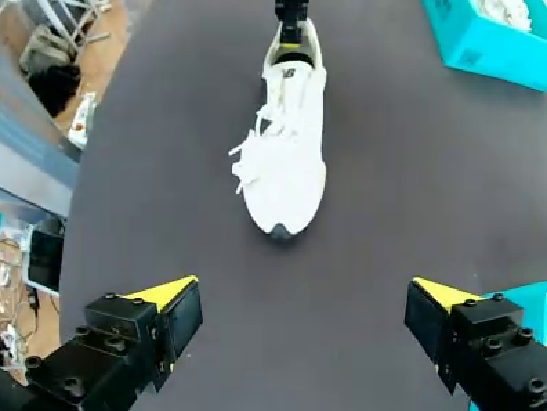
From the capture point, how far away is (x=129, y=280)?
37.3cm

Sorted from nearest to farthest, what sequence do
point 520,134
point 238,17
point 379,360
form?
point 379,360
point 520,134
point 238,17

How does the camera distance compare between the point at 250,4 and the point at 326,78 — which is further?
the point at 250,4

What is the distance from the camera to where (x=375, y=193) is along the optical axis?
38.1cm

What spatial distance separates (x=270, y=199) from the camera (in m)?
0.329

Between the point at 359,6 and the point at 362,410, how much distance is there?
71.3 cm

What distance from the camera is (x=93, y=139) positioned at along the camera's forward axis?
43.7 cm

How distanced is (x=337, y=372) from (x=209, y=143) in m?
0.365

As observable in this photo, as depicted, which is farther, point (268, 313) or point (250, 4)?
point (250, 4)

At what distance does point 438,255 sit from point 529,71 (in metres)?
0.434

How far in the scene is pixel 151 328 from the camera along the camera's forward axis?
0.078 metres

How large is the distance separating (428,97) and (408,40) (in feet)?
0.456

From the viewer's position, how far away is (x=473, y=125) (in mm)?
396

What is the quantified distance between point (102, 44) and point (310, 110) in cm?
198.2

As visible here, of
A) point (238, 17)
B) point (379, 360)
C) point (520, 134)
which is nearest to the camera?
point (379, 360)

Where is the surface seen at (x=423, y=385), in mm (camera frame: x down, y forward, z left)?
(257, 308, -196)

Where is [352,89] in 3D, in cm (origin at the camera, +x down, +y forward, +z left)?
(-18.4, 42.4, -12.5)

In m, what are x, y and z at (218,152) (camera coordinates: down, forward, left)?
(-0.075, 0.411, 0.080)

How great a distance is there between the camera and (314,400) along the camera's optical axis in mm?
318

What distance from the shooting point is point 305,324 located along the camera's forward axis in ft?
1.135

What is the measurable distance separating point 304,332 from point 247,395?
11.9 cm

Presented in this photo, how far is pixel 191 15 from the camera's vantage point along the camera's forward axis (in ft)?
1.631
